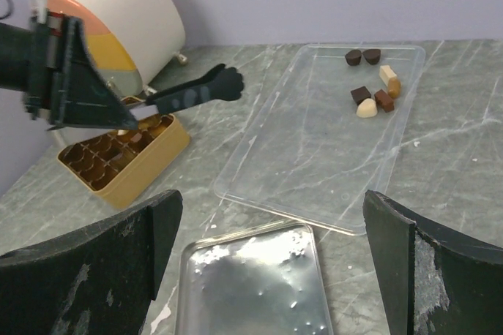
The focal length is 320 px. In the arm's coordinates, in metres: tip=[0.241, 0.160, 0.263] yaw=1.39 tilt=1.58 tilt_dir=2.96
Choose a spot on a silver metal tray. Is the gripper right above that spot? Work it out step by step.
Silver metal tray: pixel (251, 284)
Going straight down, the gripper lands at: (346, 326)
Offset right in the image ≈ -0.111 m
Offset up in the image ≈ 0.054 m
Image right, in the arm's axes = (cos(yaw), sin(yaw)) = (cos(1.39), sin(1.39)) = (0.180, 0.984)
Image up, in the arm's axes = (-sin(yaw), cos(yaw)) = (-0.984, 0.180)
Move = offset right * image right + offset up * image up = -0.111 * (0.180, 0.984) + 0.054 * (-0.984, 0.180) = (-0.073, -0.100) m
Goal = tip + move = (0.241, 0.160) + (-0.073, -0.100) = (0.168, 0.060) m
Distance to move = sqrt((-0.073)^2 + (-0.100)^2) = 0.124 m
Lined up (within 0.02 m)? 0.124 >= 0.02, so no
